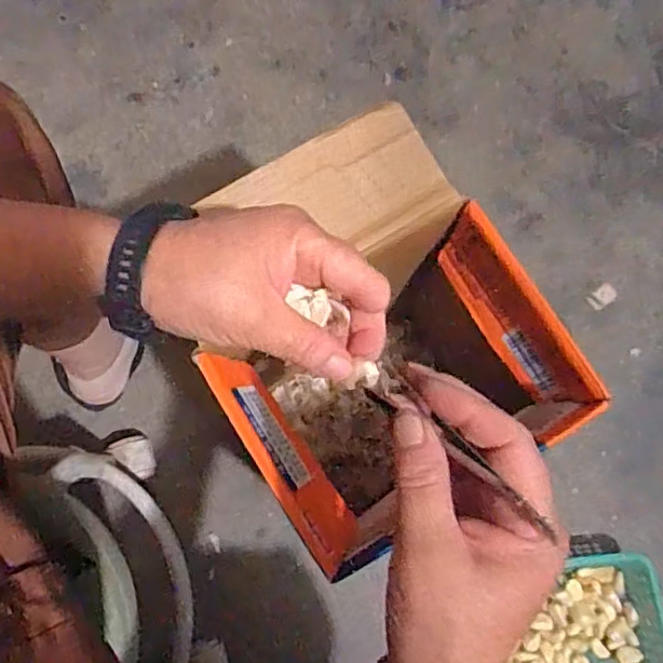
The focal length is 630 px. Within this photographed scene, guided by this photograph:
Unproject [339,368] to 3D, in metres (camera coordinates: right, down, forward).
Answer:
(0.004, 0.018, 0.298)

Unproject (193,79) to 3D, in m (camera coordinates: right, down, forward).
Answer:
(-0.183, -0.335, 0.839)

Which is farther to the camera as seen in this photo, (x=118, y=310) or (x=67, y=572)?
(x=67, y=572)

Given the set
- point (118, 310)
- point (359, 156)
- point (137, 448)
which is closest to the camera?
point (118, 310)

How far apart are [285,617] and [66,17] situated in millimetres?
817

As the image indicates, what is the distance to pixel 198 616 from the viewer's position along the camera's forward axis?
67.4 centimetres

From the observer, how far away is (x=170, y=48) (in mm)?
849

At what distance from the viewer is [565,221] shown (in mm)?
793

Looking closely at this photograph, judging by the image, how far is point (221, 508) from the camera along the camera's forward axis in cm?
71.6

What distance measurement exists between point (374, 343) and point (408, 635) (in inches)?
5.10

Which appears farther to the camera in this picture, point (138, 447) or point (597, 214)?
point (597, 214)

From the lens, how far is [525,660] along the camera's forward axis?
659 millimetres

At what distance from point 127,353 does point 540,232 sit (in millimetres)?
519

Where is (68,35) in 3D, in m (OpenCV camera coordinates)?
(-0.356, -0.402, 0.855)

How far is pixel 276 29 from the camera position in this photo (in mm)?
850

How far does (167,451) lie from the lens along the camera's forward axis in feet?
2.40

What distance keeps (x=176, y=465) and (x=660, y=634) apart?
21.49 inches

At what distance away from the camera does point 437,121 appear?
2.687 ft

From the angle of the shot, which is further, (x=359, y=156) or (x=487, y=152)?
(x=487, y=152)

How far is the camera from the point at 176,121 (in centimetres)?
82.8

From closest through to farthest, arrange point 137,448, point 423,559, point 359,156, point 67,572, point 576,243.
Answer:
point 423,559 < point 67,572 < point 359,156 < point 137,448 < point 576,243

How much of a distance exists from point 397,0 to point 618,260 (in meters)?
0.46

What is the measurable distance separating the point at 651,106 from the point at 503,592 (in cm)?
78.2
